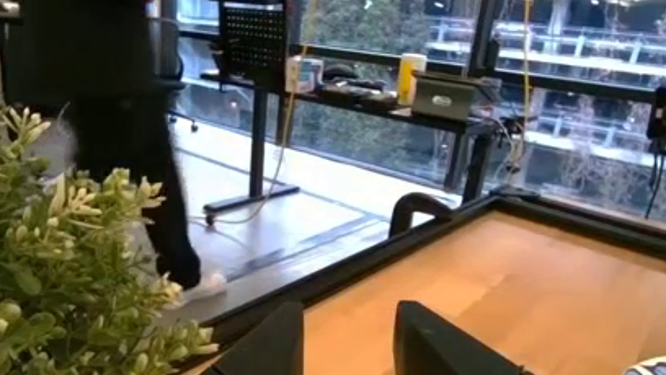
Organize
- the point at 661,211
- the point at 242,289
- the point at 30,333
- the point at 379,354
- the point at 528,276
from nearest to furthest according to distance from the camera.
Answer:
1. the point at 30,333
2. the point at 379,354
3. the point at 528,276
4. the point at 242,289
5. the point at 661,211

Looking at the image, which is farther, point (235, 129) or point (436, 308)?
point (235, 129)

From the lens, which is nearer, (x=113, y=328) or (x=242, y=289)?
(x=113, y=328)

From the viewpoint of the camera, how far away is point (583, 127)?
3.432 meters

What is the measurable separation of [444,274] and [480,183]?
194.3cm

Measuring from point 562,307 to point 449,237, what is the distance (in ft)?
0.590

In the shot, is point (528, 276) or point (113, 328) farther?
point (528, 276)

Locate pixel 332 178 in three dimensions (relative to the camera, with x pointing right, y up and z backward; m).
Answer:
(-0.011, 0.059, -3.987)

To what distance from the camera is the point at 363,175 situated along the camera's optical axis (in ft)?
13.299

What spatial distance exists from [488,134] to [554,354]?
194.8cm

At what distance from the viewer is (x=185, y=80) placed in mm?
4973

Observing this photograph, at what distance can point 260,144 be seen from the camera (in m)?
3.381

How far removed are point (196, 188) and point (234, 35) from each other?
119.8 centimetres

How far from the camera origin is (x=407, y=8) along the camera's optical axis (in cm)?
372.0

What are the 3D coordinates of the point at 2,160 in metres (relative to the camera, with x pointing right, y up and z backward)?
(-0.108, 0.009, -0.168)

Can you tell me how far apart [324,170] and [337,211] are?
70.3 cm

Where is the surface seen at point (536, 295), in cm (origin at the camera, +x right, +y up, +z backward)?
(21.0, -11.3, -55.0)

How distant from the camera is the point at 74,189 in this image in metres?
0.172

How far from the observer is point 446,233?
0.692m

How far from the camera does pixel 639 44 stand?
3.228 meters

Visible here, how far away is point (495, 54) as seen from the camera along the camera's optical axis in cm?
333.2

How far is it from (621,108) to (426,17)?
134.0cm

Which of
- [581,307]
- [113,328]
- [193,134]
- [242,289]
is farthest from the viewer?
[193,134]
